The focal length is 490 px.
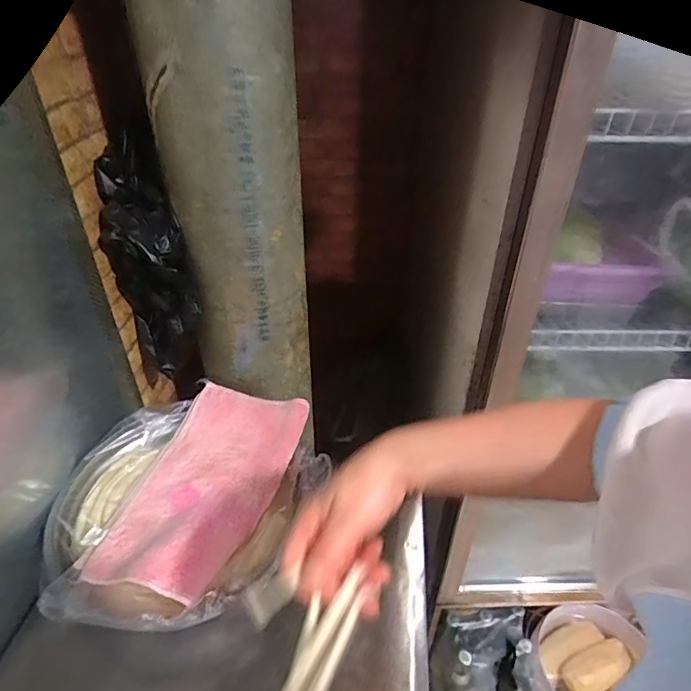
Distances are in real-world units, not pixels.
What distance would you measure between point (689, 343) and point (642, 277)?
0.11 meters

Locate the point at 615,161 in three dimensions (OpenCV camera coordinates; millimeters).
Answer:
(311, -212, 565)

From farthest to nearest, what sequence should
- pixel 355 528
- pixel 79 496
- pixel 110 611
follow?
pixel 79 496, pixel 110 611, pixel 355 528

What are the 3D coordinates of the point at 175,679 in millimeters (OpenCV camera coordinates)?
(-153, 300, 441)

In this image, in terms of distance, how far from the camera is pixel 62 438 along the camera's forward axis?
1.798 ft

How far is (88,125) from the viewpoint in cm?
54.1

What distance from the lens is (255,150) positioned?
0.52 m

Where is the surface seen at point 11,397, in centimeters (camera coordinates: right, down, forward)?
(-34.7, 5.4, 51.0)

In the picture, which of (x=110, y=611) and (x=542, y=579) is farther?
(x=542, y=579)

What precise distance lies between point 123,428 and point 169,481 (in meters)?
0.11

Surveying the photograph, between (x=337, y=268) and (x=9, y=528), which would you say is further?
(x=337, y=268)

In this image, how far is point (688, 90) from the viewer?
1.610ft

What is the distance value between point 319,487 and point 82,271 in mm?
358

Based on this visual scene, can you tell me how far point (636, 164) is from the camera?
0.58 m

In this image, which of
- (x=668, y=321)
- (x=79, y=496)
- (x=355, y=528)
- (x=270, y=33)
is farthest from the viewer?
(x=668, y=321)

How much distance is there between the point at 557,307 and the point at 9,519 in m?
0.73

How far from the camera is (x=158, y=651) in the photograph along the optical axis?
45.3 cm

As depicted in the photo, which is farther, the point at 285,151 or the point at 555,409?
the point at 285,151

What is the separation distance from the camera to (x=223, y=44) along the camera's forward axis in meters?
0.46

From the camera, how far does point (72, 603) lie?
1.422 ft

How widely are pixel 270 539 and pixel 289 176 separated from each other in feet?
1.33

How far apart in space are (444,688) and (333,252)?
37.84 inches

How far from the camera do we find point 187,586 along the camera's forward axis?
0.43 metres
